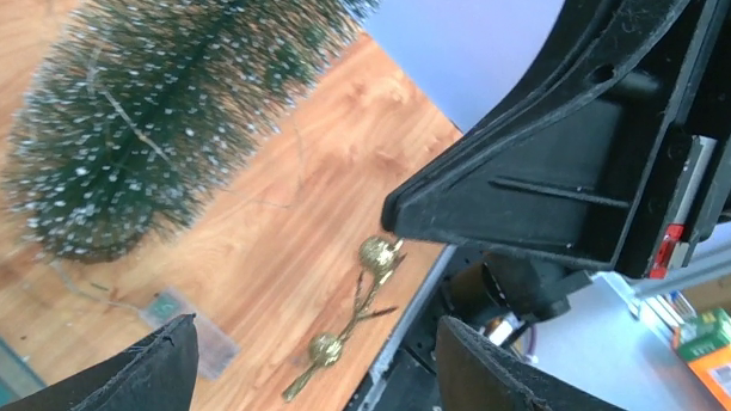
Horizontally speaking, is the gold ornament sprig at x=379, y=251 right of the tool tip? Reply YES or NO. YES.
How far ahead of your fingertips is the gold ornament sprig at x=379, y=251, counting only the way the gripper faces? Roughly 3.2 cm.
